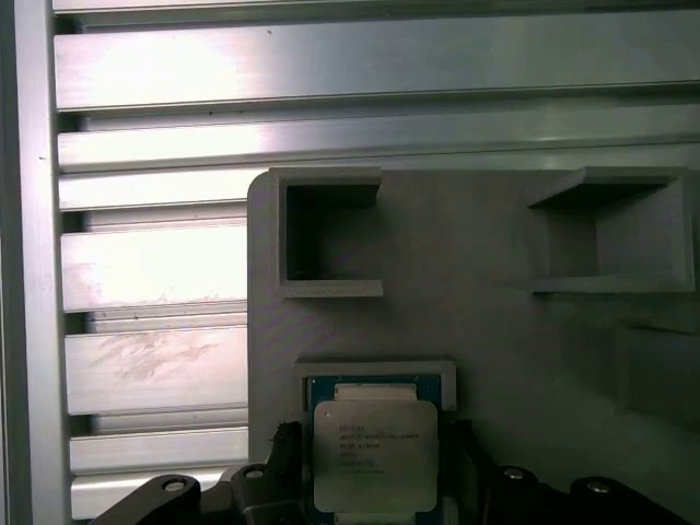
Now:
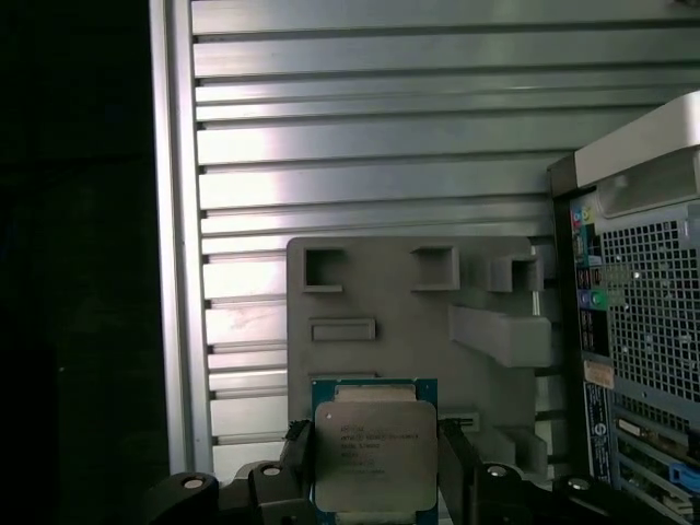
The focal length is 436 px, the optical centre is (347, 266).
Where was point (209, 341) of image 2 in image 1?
[73, 406]
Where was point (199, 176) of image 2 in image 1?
[61, 41]
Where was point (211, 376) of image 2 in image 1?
[76, 486]
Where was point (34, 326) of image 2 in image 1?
out of view
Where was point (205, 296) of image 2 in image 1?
[65, 306]
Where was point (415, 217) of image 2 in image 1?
[532, 133]
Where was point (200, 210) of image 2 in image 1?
[60, 115]
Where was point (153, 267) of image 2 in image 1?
hidden
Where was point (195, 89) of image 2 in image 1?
out of view
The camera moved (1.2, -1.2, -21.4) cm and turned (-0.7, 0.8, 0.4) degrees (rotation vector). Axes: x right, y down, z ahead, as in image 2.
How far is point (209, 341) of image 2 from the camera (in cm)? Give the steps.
Match in image 1: (73, 406)
Lens distortion: small
With the camera's turn undone = (73, 406) rotated by (0.7, -0.8, -0.4) degrees = (66, 403)
Disparity in x = 66 - 209 = -143 px
Pixels from centre = 66 - 347 = -281 px
Depth = (focal length * move right - pixels from centre * move ahead) / disparity = (436 * 1.2 - (-281) * (-21.4)) / (-143) = (523.2 - 6013.4) / (-143) = -5490.2 / (-143) = 38.4 cm
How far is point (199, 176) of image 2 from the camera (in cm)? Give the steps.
Match in image 1: (61, 41)
Lens distortion: small
With the camera's turn undone = (61, 41) rotated by (0.7, -0.8, -0.4) degrees = (49, 34)
Disparity in x = 49 - 199 = -150 px
Pixels from centre = 49 - 347 = -298 px
Depth = (focal length * move right - pixels from centre * move ahead) / disparity = (436 * 1.2 - (-298) * (-21.4)) / (-150) = (523.2 - 6377.2) / (-150) = -5854 / (-150) = 39.0 cm
